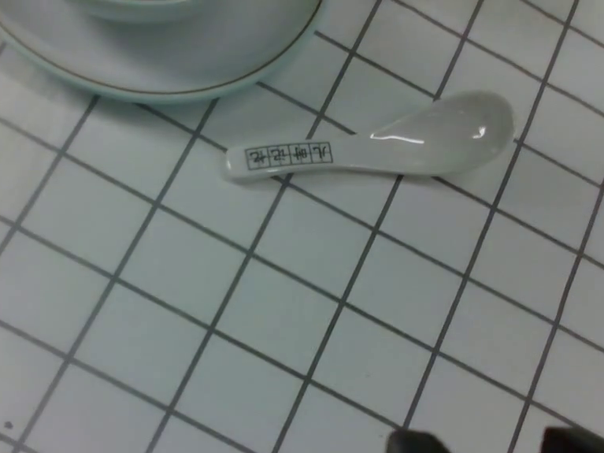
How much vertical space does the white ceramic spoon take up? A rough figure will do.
Around 28 millimetres.
